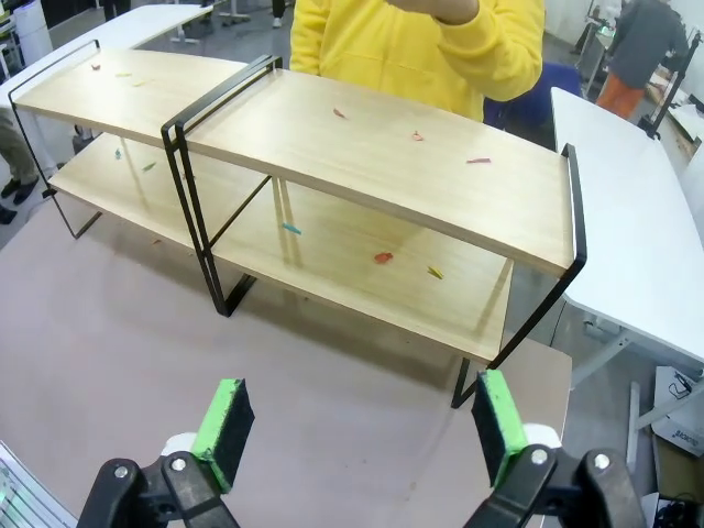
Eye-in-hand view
How far does the spot at (578,177) lie from the point of view of this shot? Give it in cm.
=> About 37.2cm
How far does the spot at (30,297) lie from the point of view of this shot? Give it in cm.
=> About 60.9cm
How far does the spot at (626,353) lie from the point of view of this shot? Give it in cm.
=> About 154.1cm
How far does the spot at (300,488) lie from the point of view of this shot? Give it in cm.
=> About 48.9cm
How far does the spot at (387,183) lie from the point of view of this shot? Give it in cm.
=> About 35.4cm
How far does the spot at (201,97) lie from the point of view of this shot? Give it in cm.
=> About 39.8cm
What's the range from the camera to the spot at (607,172)? Give it in cm.
=> About 102.5cm
